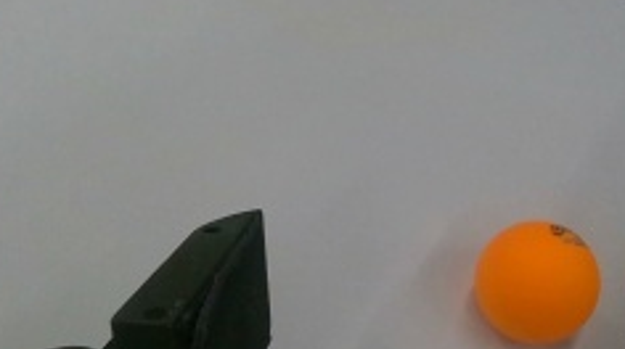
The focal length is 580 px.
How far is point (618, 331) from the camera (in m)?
0.209
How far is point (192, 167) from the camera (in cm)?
20.8
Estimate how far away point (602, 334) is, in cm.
20.7
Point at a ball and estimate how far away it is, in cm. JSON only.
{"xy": [541, 284], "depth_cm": 17.3}
